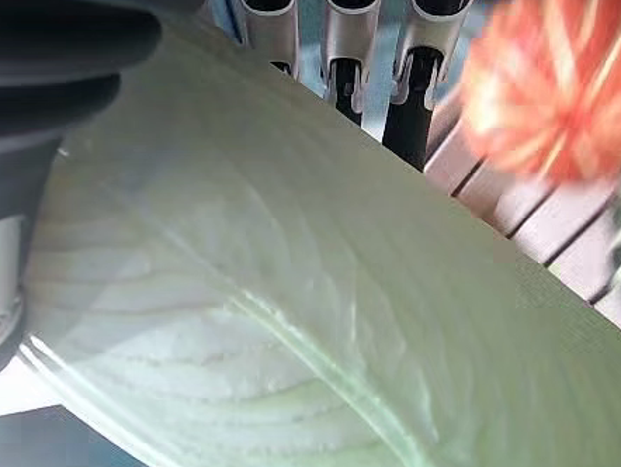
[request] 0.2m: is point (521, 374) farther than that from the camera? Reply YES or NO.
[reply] NO
